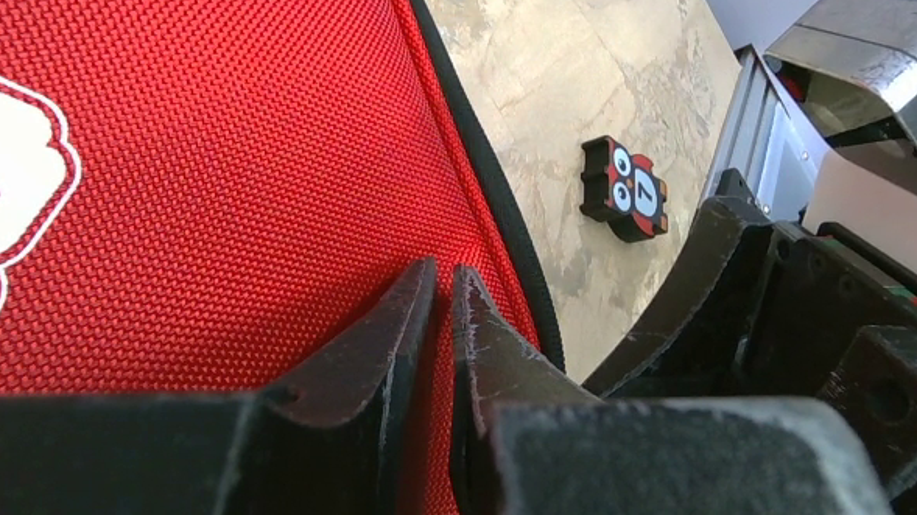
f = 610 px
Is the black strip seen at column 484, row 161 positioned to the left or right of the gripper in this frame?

right

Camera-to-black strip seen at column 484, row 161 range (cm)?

16.7

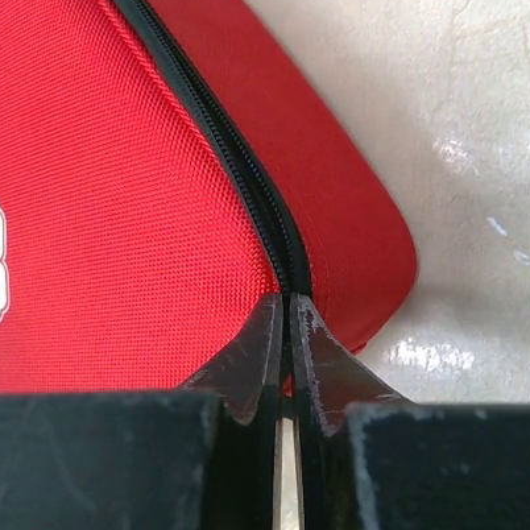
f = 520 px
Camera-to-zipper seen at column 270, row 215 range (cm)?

14.2

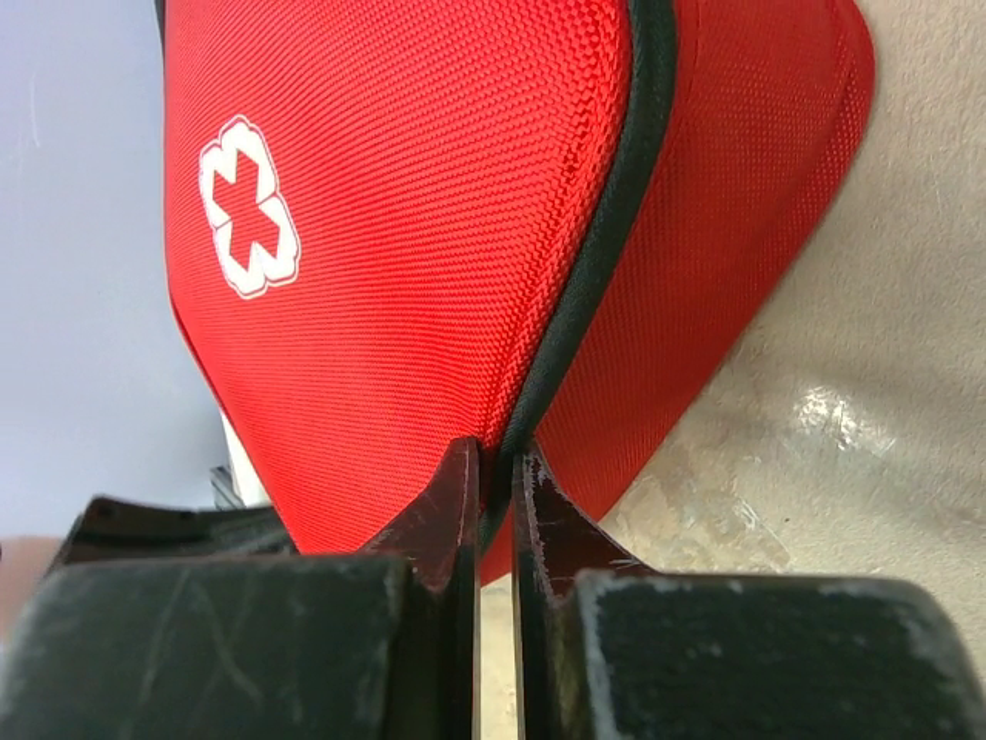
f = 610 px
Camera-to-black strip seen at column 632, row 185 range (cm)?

9.4

